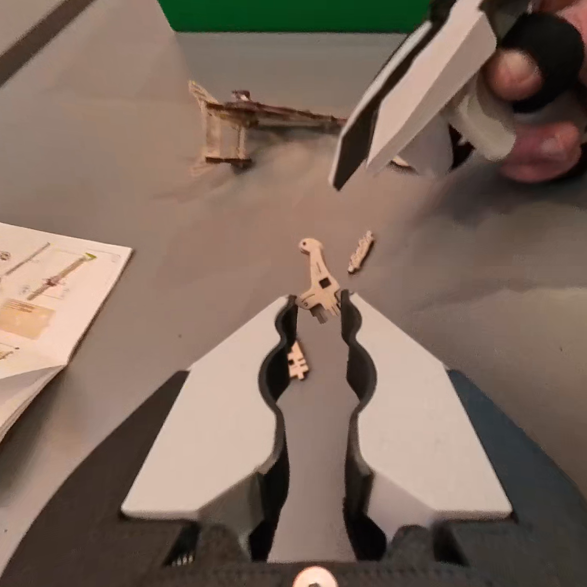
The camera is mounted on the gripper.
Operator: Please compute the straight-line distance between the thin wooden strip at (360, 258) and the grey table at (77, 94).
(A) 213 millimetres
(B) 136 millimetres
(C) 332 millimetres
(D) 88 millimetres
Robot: (C) 332 millimetres
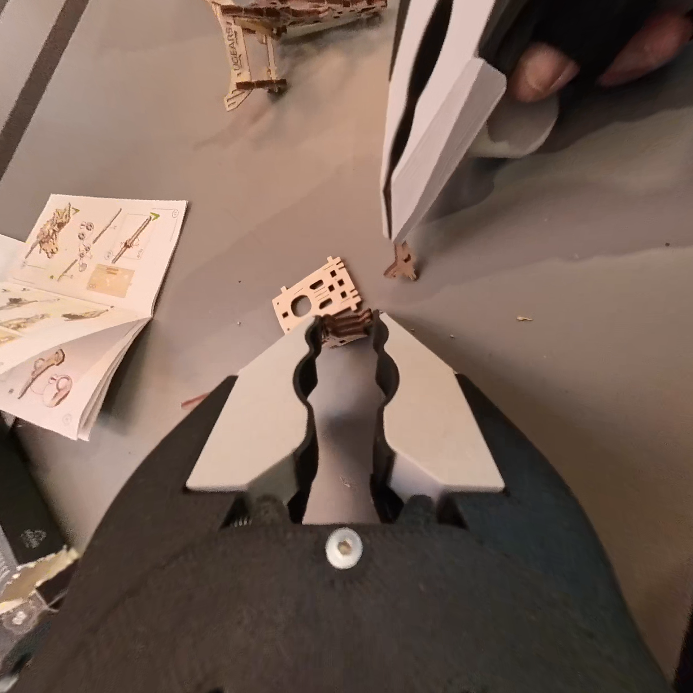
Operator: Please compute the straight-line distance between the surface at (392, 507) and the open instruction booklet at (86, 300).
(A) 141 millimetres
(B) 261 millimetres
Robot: (B) 261 millimetres
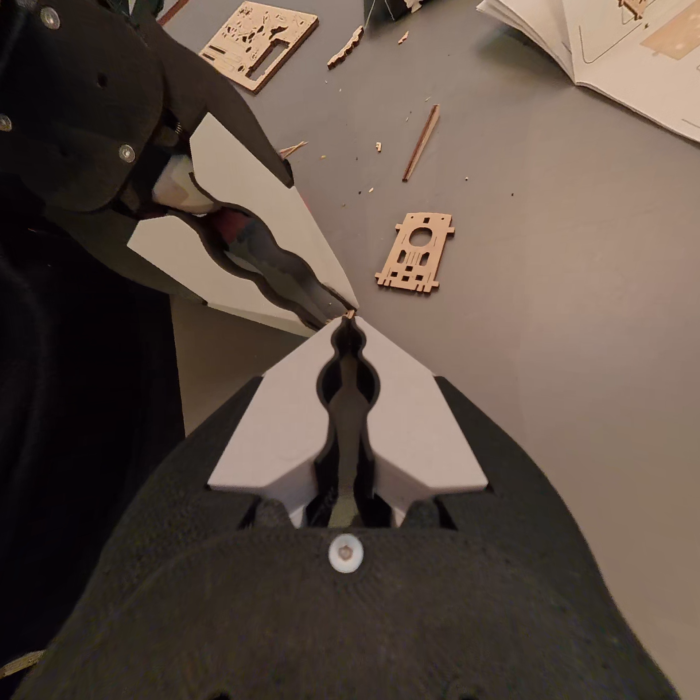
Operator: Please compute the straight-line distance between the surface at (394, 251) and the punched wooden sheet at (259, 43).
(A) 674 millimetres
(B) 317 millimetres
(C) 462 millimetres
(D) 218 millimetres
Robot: (B) 317 millimetres
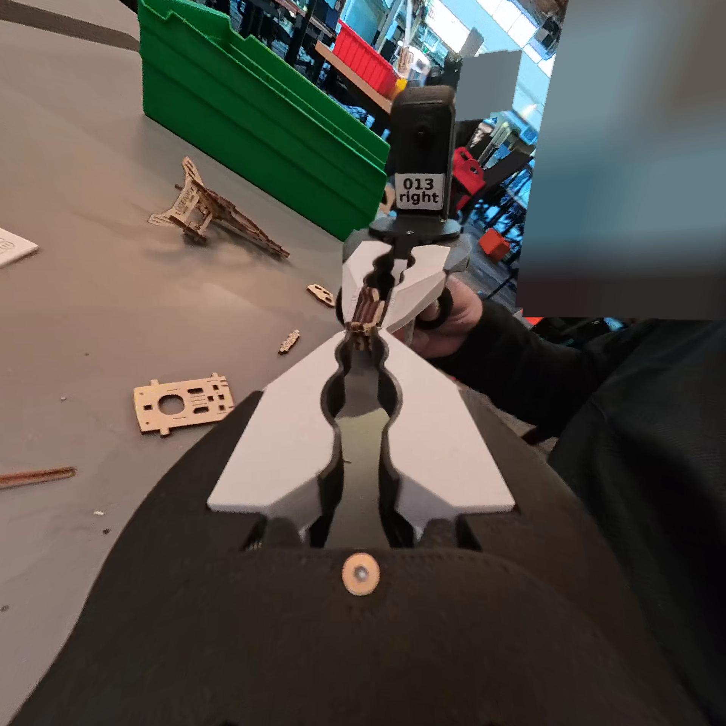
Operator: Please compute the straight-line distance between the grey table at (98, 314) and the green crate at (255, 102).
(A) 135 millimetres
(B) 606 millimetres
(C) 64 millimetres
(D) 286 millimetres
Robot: (D) 286 millimetres
